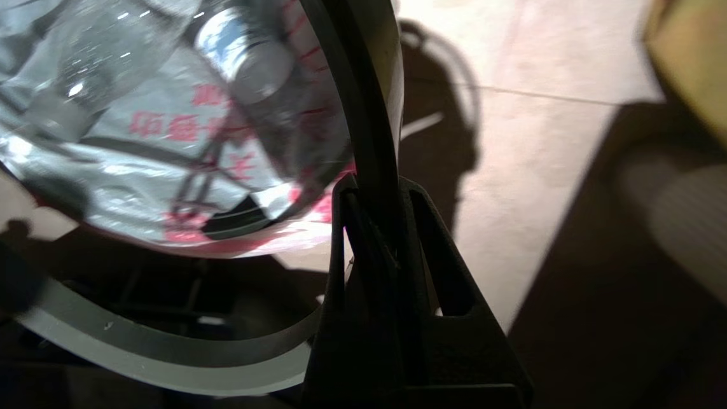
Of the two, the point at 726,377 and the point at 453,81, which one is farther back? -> the point at 726,377
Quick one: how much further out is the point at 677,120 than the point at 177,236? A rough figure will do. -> ~298 millimetres
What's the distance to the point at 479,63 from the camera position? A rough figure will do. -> ~515 millimetres
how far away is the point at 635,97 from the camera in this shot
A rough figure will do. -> ~555 millimetres
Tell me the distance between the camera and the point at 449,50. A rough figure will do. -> ~503 millimetres
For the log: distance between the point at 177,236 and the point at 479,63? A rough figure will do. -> ~410 millimetres
